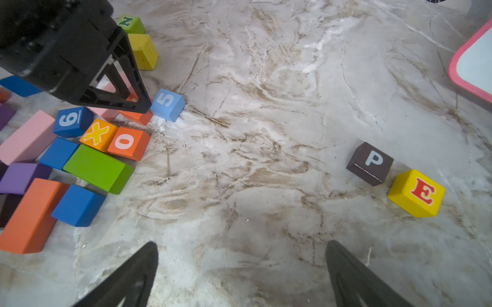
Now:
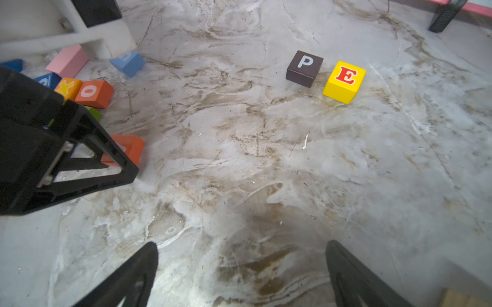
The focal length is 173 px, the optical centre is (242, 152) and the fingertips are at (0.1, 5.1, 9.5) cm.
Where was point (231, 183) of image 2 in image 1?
[282, 295]
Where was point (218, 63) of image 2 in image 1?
[270, 130]
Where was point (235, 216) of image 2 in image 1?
out of view
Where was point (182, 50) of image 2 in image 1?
[230, 105]
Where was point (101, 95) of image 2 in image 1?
[137, 148]
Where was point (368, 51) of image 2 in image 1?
[436, 152]
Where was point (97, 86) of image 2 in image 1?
[134, 137]
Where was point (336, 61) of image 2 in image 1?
[401, 159]
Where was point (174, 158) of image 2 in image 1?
[216, 247]
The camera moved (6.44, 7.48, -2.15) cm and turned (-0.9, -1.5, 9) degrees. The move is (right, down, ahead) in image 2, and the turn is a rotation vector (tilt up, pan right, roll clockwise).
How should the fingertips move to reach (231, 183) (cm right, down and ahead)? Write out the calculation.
In image 1: (282, 295)
Lens distortion: small
Corrected for the turn = (282, 295) rotated by (0.9, 1.5, -9) degrees = (308, 283)
Disparity in y = 283 - 183 = 100 px
Pixels from centre = 283 - 152 = 131 px
Depth = (focal length * move down - pixels from centre * move ahead) / disparity = (173 * 7.48 - 131 * (-2.15)) / 100 = (1294.04 - (-281.65)) / 100 = 1575.69 / 100 = 15.8 cm
Right of the camera: about -1.0 cm
Down from the camera: about 2.6 cm
Offset = (right, down, depth) - fingertips = (-1.0, 2.6, 15.8) - (0.1, 5.1, 9.5) = (-1.1, -2.5, 6.3) cm
Is that point where the fingertips would close? no
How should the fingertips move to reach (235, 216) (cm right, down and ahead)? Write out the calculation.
In image 1: out of view, so can't triangulate
Estimated depth: about 15.4 cm
Right of the camera: about -0.6 cm
Down from the camera: about 5.4 cm
Offset = (right, down, depth) - fingertips = (-0.6, 5.4, 15.4) - (0.1, 5.1, 9.5) = (-0.7, 0.3, 5.9) cm
Is that point where the fingertips would close? no
